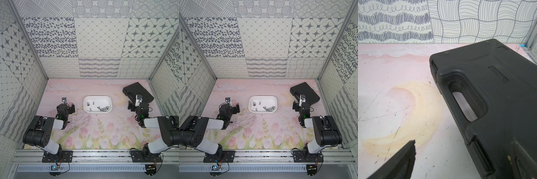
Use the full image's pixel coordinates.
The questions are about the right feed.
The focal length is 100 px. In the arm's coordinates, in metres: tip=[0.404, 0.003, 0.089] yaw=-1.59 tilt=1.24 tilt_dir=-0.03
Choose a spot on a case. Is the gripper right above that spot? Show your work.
Case: pixel (513, 92)
Going straight down, the gripper lands at: (459, 163)
Offset right in the image ≈ 0.079 m
Offset up in the image ≈ 0.073 m
Image right, in the arm's axes = (cos(yaw), sin(yaw)) = (cos(-1.59), sin(-1.59)) = (-0.019, -1.000)
Image up, in the arm's axes = (-sin(yaw), cos(yaw)) = (1.000, -0.019)
Move = offset right * image right + offset up * image up = 0.079 * (-0.019, -1.000) + 0.073 * (1.000, -0.019) = (0.071, -0.080) m
New position = tip + move = (0.404, 0.003) + (0.071, -0.080) = (0.475, -0.077) m
Distance to move = sqrt(0.071^2 + (-0.080)^2) = 0.107 m
Lined up (within 0.02 m)? 0.107 >= 0.02, so no
